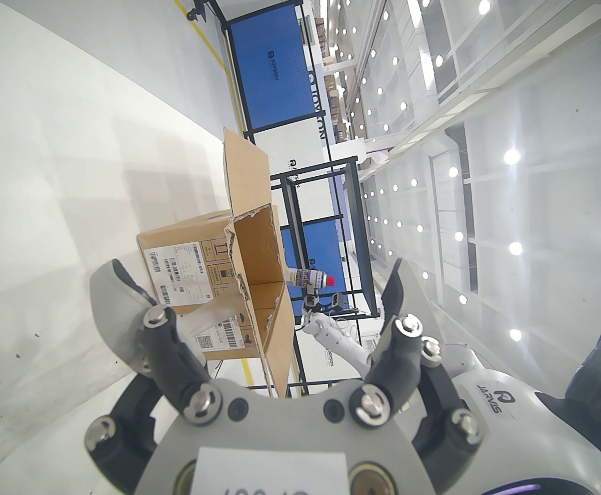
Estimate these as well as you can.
the spot at x=227, y=25 or the spot at x=53, y=279 in front	the spot at x=53, y=279
distance camera to the spot at x=506, y=79	9.5 ft
estimated depth of the spot at x=332, y=54	14.9 ft
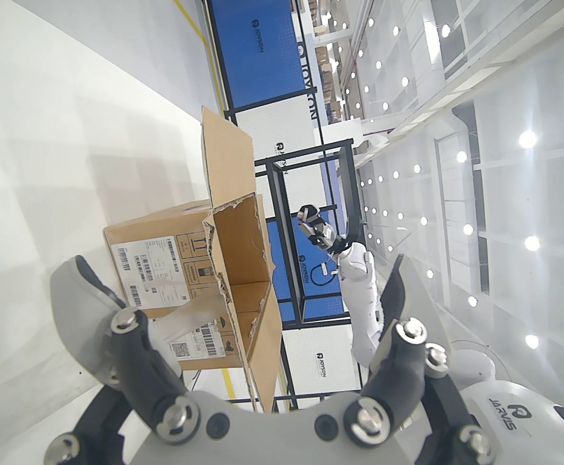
the spot at x=240, y=93 or the spot at x=406, y=132 in front	the spot at x=240, y=93
distance camera to the spot at x=294, y=372	11.4 ft
estimated depth of the spot at x=318, y=110	10.3 ft
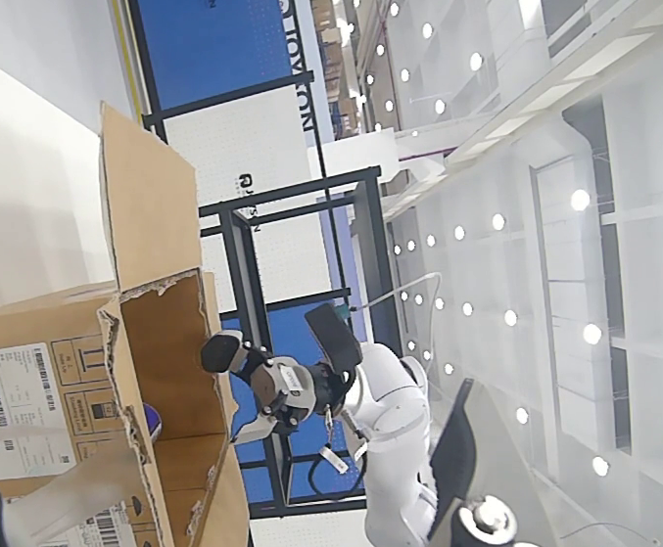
the spot at x=456, y=41 or the spot at x=10, y=309 in front	the spot at x=10, y=309
distance camera to the spot at x=631, y=478	14.7 ft
estimated depth of the spot at x=576, y=436	16.6 ft
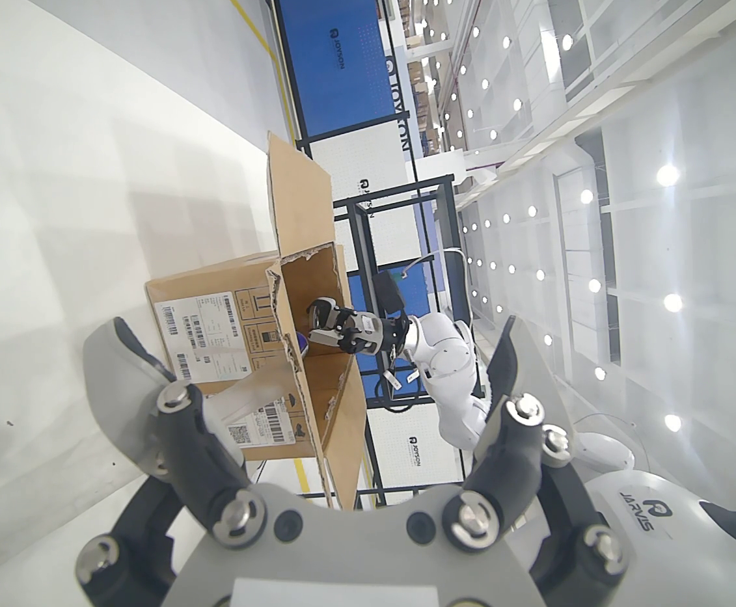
the spot at x=211, y=71 or the spot at x=688, y=320 in front	the spot at x=211, y=71
distance camera to the spot at x=151, y=321	1.1 ft
estimated depth of the spot at x=673, y=324	11.4 ft
